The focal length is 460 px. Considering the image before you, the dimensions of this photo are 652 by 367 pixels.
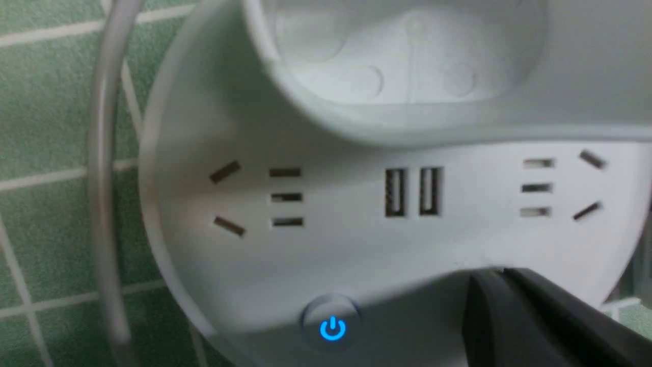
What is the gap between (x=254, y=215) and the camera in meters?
0.11

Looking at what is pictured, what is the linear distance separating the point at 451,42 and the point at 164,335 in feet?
0.39

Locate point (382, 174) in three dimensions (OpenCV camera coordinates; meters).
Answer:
(0.013, -0.003, 0.109)

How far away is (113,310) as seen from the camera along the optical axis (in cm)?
14.1

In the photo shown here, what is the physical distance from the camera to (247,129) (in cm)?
10.4

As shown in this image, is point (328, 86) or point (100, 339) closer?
point (328, 86)

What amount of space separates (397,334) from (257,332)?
36 millimetres

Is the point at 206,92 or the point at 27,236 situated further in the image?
the point at 27,236

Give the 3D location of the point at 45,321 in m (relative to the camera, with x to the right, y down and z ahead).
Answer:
(-0.086, 0.040, 0.141)

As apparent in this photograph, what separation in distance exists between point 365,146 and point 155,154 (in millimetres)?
48

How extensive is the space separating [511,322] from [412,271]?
0.094 feet

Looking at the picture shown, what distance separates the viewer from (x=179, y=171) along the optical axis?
10.6cm

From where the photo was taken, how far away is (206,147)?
0.342ft

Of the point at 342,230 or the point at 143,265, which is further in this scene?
the point at 143,265

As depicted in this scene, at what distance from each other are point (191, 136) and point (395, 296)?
0.208 ft

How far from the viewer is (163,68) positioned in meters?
0.10

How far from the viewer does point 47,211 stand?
0.435ft

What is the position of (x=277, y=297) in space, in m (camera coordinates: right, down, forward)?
(-0.013, 0.027, 0.115)

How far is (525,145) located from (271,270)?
0.225 feet

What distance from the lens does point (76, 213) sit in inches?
5.27

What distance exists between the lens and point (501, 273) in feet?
0.37
